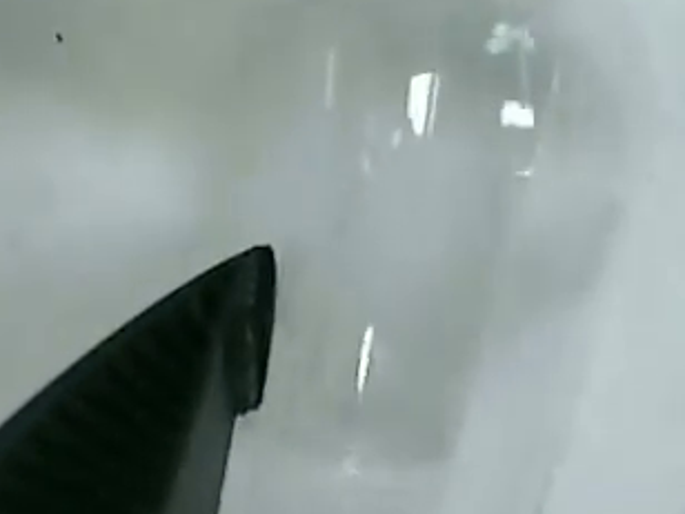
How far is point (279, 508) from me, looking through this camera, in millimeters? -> Roughly 188 mm
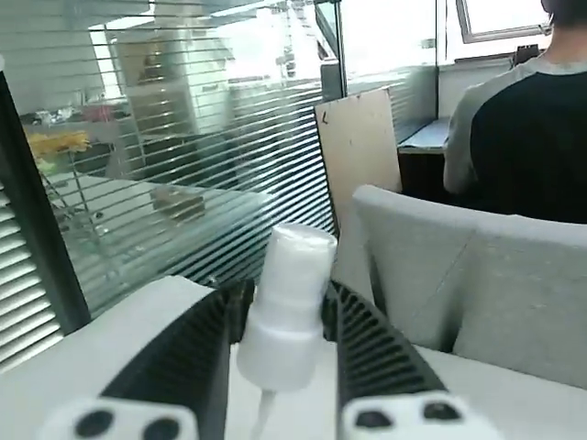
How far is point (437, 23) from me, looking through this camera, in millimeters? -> Roughly 1985 mm
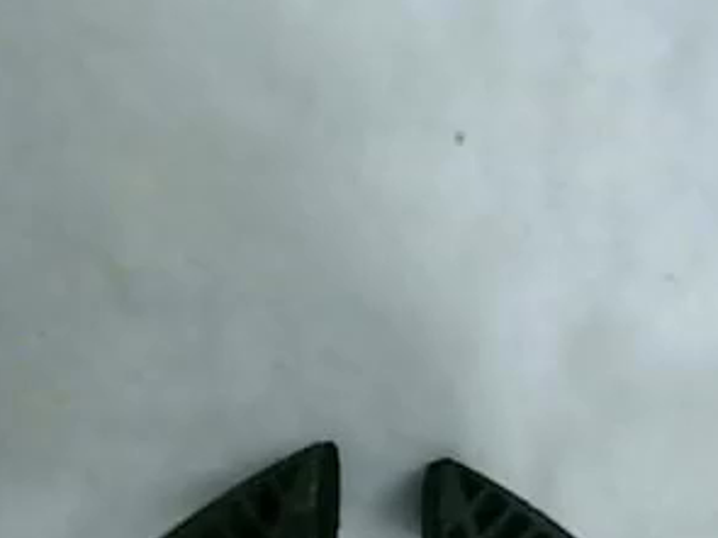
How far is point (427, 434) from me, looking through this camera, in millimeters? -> Roughly 129 mm
